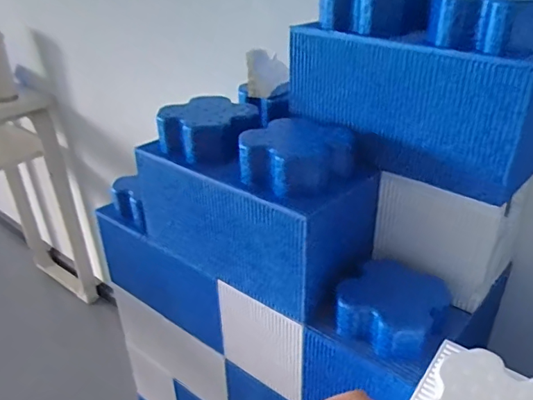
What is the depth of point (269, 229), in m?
0.58
